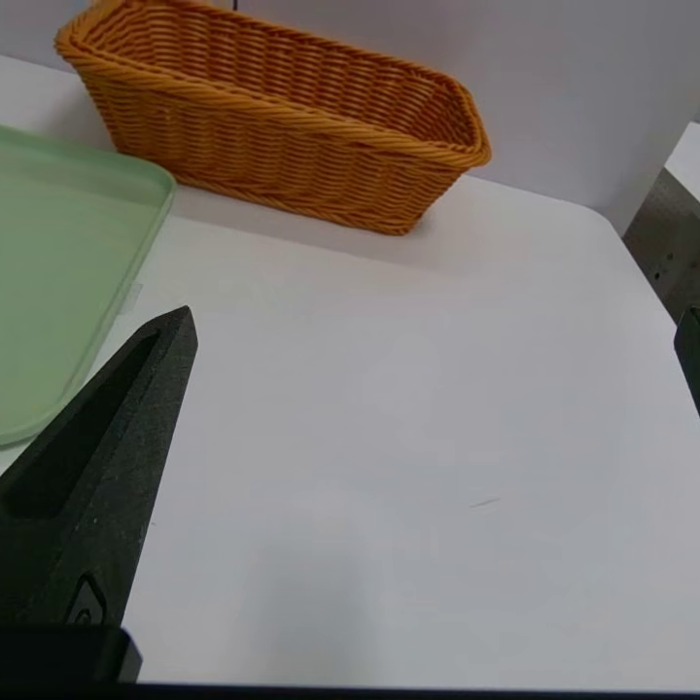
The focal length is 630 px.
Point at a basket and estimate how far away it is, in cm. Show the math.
Pixel: (307, 124)
Opposite edges: (60, 54), (464, 170)
Span in pixels = sqrt((464 - 60)^2 + (170 - 54)^2) = 420 px
Actual span ≈ 26.1 cm
Depth = focal length * actual span / span in pixels = 630 * 26.1 / 420 = 39.1 cm
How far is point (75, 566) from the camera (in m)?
0.070
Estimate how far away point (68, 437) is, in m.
0.084
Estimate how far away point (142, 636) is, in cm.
21.9
